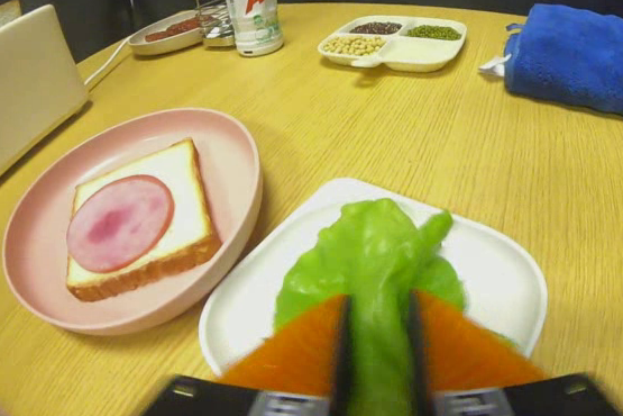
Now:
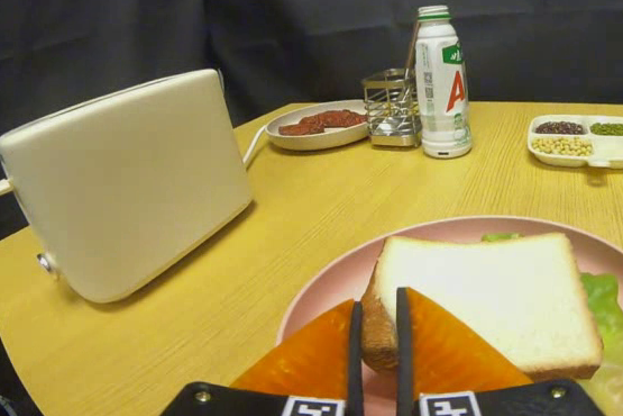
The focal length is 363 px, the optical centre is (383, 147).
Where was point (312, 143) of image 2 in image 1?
[157, 48]
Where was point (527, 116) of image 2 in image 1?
[365, 19]
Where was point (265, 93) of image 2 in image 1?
[160, 4]
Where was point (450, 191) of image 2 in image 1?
[225, 88]
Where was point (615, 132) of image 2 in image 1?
[434, 34]
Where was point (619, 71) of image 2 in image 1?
out of view
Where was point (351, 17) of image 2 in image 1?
out of view
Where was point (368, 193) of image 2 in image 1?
[167, 91]
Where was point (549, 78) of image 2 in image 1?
out of view
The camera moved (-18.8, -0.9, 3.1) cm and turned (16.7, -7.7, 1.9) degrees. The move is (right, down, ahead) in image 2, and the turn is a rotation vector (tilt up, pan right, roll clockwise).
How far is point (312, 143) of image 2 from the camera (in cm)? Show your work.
In image 1: (157, 48)
Lens distortion: too large to triangulate
Depth ≈ 51.0 cm
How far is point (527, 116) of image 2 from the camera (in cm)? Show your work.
In image 1: (365, 19)
Lens distortion: too large to triangulate
Depth ≈ 54.8 cm
